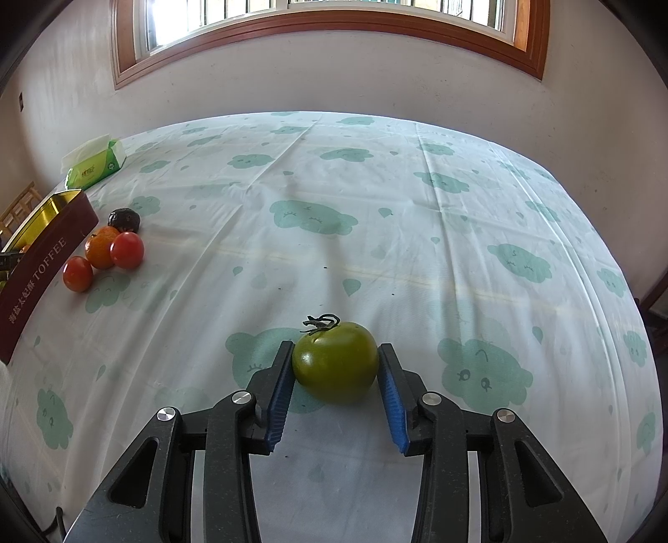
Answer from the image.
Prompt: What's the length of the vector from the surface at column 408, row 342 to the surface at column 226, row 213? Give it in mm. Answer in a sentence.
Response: From the surface at column 408, row 342 to the surface at column 226, row 213 it is 181 mm.

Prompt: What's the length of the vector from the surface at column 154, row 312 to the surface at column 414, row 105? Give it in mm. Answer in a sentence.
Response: From the surface at column 154, row 312 to the surface at column 414, row 105 it is 738 mm.

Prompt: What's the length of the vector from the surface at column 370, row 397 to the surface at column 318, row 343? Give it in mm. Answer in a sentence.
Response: From the surface at column 370, row 397 to the surface at column 318, row 343 it is 42 mm.

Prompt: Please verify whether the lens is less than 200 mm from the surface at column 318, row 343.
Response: Yes.

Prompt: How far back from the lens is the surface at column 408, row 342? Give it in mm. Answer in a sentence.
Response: Seen from the camera, the surface at column 408, row 342 lies at a depth of 134 mm.

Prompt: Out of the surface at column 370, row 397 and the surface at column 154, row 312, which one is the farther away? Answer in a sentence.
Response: Of the surface at column 370, row 397 and the surface at column 154, row 312, the one farther from the camera is the surface at column 154, row 312.

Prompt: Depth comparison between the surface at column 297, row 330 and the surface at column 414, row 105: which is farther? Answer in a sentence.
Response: Of the surface at column 297, row 330 and the surface at column 414, row 105, the one with the larger depth is the surface at column 414, row 105.

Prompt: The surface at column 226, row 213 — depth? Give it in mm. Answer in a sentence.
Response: The surface at column 226, row 213 sits 207 mm from the camera.

